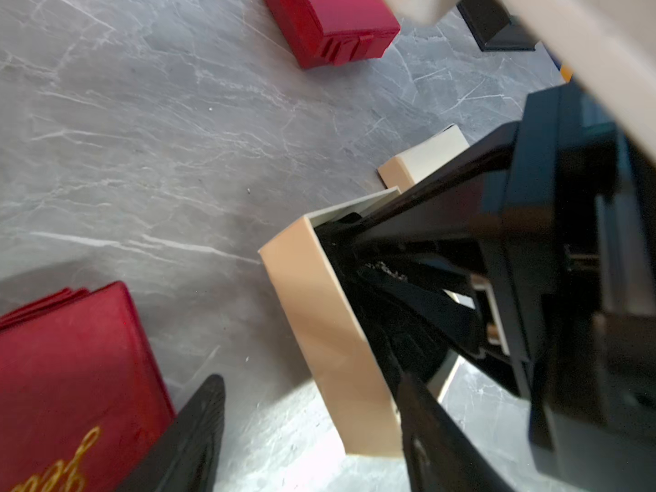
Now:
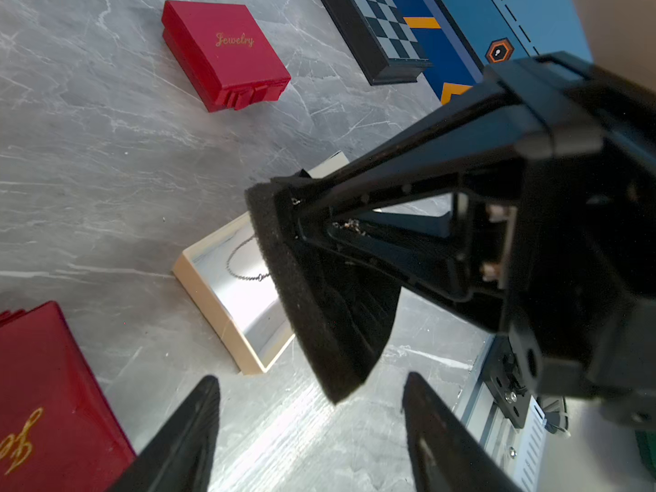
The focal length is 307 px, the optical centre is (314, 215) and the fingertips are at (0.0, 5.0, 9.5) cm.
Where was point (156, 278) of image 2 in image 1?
[237, 261]
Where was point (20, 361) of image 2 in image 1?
[77, 358]
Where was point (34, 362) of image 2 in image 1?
[93, 362]
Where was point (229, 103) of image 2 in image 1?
[328, 55]
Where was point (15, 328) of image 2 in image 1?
[76, 311]
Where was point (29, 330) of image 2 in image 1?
[92, 316]
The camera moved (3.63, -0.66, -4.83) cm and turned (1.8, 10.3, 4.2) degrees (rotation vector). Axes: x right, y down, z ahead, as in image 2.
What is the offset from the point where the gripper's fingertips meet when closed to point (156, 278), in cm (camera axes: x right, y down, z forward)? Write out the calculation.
Same point in image 1: (237, 261)
Lens distortion: small
With the camera's turn undone = (237, 261) rotated by (-1.8, -10.3, -4.2) degrees = (179, 282)
Disparity in x = 179 - 156 = 23 px
Pixels from centre = 179 - 314 = -135 px
Depth = (focal length * move right - pixels from centre * move ahead) / disparity = (307 * 3.63 - (-135) * (-4.83)) / 23 = (1114.41 - 652.05) / 23 = 462.36 / 23 = 20.1 cm
Right of the camera: about -10.4 cm
Down from the camera: about 3.8 cm
From the fingertips = (right, down, depth) - fingertips = (-10.4, 3.8, 20.1) - (0.0, 5.0, 9.5) = (-10.4, -1.2, 10.6) cm
If I closed now, would that point be between the fingertips? no
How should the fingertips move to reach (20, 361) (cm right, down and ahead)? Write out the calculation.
Same point in image 1: (77, 358)
Lens distortion: small
With the camera's turn undone = (77, 358) rotated by (-1.8, -10.3, -4.2) degrees = (-18, 420)
Disparity in y = 420 - 361 = 59 px
Pixels from centre = 420 - 215 = 205 px
Depth = (focal length * move down - pixels from centre * move ahead) / disparity = (307 * (-0.66) - 205 * (-4.83)) / 59 = (-202.62 - (-990.15)) / 59 = 787.53 / 59 = 13.3 cm
Right of the camera: about -12.7 cm
Down from the camera: about 5.9 cm
From the fingertips = (right, down, depth) - fingertips = (-12.7, 5.9, 13.3) - (0.0, 5.0, 9.5) = (-12.7, 0.9, 3.8) cm
If I closed now, would that point be between the fingertips? no
